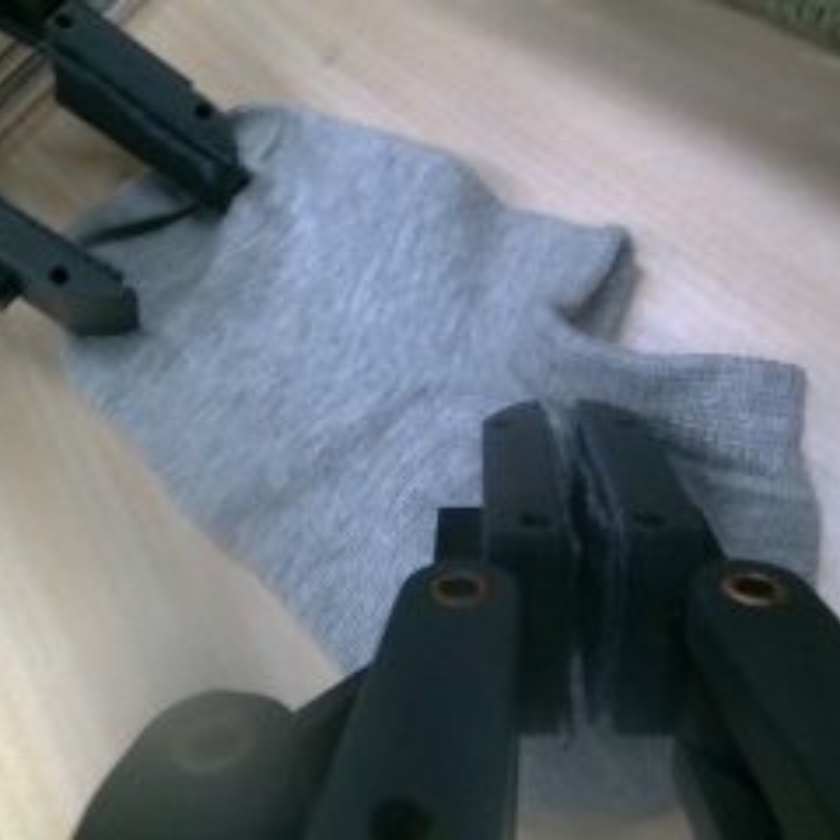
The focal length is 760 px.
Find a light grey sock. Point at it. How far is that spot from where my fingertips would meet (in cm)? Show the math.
Where the fingertips would meet: pixel (551, 475), depth ≈ 11.2 cm
Light grey sock: pixel (376, 306), depth ≈ 12.2 cm
Forward = object depth - fingertip depth = 12.2 - 11.2 = 1.0 cm
Right of the fingertips ≈ -2.7 cm
Down from the fingertips ≈ -2.6 cm
Distance = sqrt(forward^2 + right^2 + down^2) = sqrt(1.0^2 + (-2.7)^2 + (-2.6)^2) = 3.9 cm
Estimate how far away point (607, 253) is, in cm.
11.7
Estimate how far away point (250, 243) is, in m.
0.149
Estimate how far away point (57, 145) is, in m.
0.190
